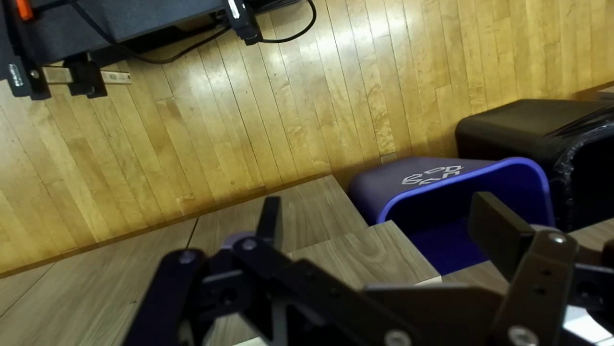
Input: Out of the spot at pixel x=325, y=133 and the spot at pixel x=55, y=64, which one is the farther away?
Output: The spot at pixel x=325, y=133.
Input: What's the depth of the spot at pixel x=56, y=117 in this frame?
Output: 1032 millimeters.
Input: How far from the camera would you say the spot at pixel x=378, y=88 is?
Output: 1151 millimeters.
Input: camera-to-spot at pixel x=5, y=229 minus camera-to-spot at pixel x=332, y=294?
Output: 1017 millimeters.
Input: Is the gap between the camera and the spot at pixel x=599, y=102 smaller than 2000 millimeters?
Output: Yes.
